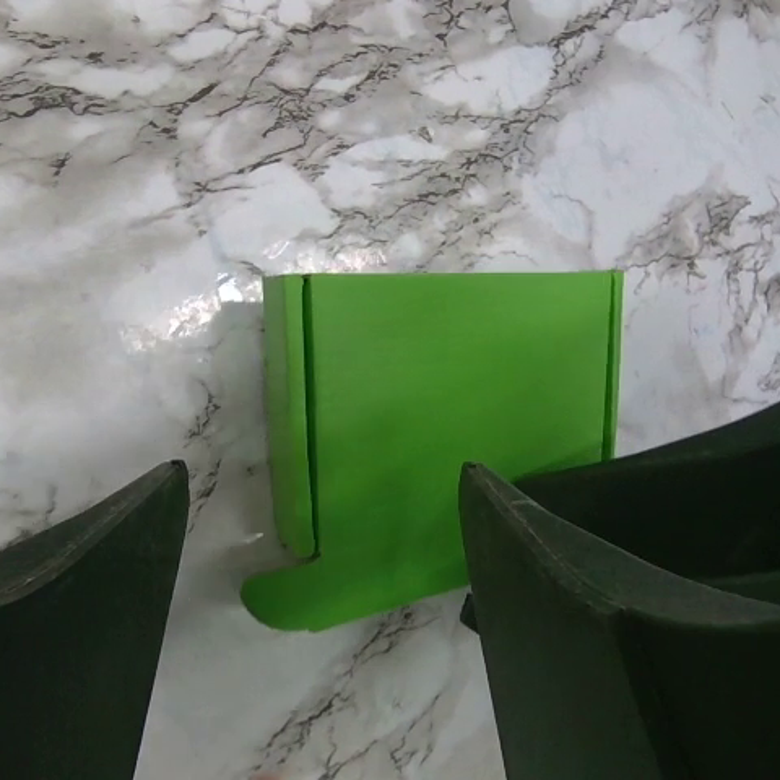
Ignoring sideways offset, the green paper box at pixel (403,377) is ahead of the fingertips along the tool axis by 1.8 inches.
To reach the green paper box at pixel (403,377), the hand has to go right.
